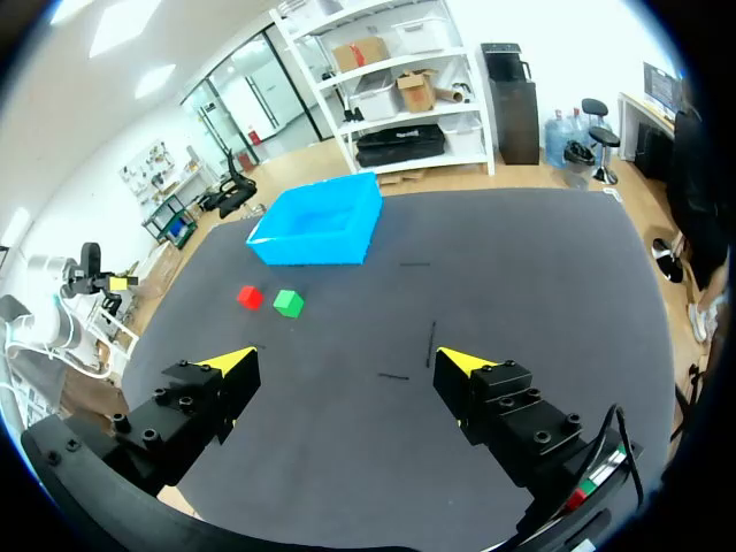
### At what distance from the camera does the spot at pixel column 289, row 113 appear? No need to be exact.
321 centimetres.

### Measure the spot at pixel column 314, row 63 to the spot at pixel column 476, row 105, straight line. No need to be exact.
250 centimetres.

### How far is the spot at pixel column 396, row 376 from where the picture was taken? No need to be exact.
25 centimetres.

